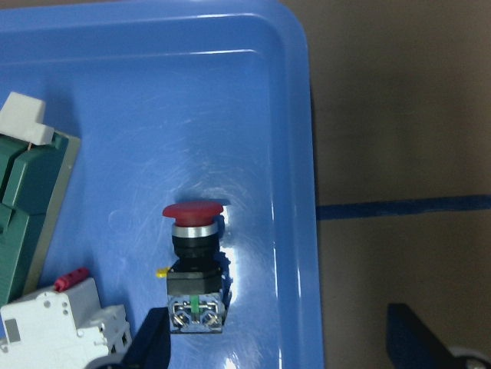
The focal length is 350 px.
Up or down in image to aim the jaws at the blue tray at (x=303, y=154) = up
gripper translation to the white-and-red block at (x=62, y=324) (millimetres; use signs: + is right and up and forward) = (-118, -25, +39)
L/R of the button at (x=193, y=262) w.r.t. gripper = left
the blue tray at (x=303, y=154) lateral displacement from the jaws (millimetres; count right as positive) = +20
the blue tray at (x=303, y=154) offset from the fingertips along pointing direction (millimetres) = 54
